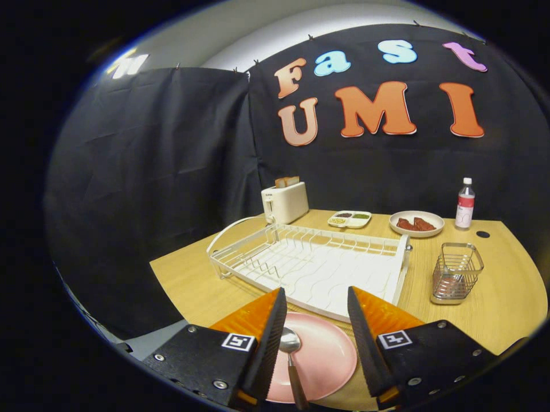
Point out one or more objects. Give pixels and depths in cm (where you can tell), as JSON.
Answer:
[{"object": "wire basket", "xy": [456, 273]}, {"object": "wooden table", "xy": [492, 297]}, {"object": "dish rack", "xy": [309, 263], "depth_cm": 43.2}, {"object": "pink plate", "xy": [326, 357]}, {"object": "spoon", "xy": [290, 349], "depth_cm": 19.2}]

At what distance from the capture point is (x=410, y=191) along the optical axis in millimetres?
648

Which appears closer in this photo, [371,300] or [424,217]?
[371,300]

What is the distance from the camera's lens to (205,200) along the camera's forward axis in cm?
113.3

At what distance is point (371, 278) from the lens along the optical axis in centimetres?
31.1

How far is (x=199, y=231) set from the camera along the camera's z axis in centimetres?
112.0

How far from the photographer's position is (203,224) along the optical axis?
1.137 m

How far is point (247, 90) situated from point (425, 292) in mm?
1658

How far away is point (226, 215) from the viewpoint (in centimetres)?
121.1

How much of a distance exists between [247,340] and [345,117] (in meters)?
0.971

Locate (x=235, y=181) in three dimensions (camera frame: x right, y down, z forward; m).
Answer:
(-0.264, -0.184, 1.221)

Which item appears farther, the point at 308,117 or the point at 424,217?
the point at 308,117

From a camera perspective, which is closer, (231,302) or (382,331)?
(382,331)

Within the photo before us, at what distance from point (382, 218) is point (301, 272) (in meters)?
0.456

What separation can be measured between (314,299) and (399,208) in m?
0.658

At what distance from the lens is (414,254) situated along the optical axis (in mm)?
357

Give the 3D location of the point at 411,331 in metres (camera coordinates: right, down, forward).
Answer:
(0.057, 0.066, 0.049)

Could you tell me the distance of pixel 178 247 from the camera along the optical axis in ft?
3.447
